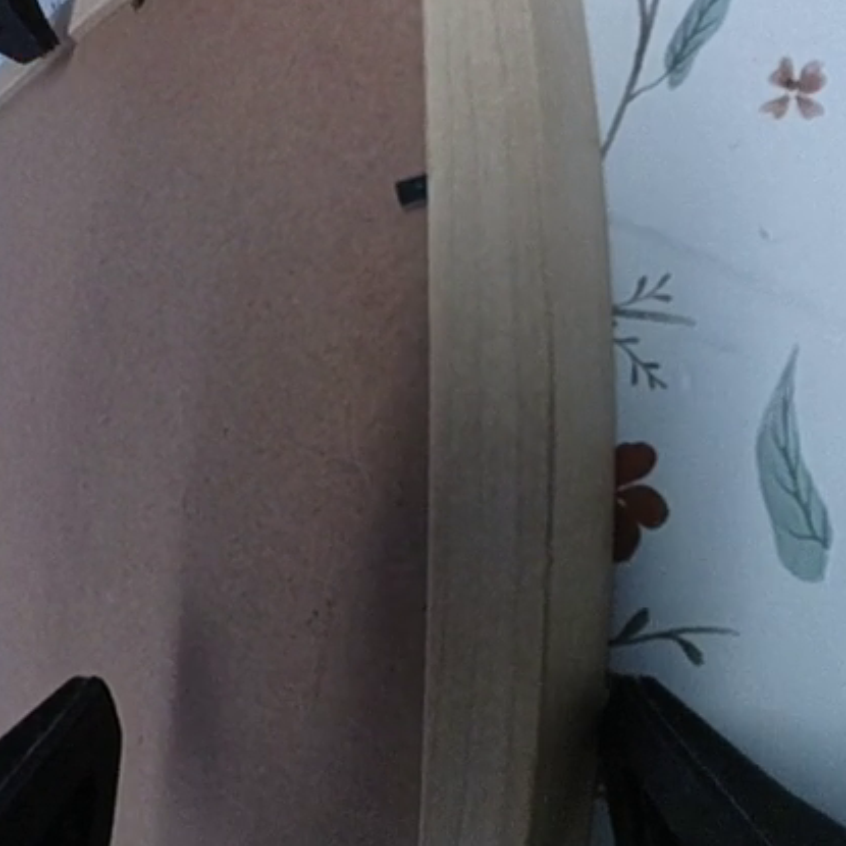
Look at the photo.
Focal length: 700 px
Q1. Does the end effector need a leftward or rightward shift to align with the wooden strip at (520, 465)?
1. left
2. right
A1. 2. right

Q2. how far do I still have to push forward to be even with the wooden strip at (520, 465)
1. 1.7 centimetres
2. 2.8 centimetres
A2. 1. 1.7 centimetres

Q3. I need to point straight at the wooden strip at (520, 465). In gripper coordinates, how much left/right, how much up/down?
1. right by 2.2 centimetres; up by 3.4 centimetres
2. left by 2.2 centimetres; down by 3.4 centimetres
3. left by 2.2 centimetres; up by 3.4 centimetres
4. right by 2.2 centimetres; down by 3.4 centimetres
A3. 1. right by 2.2 centimetres; up by 3.4 centimetres

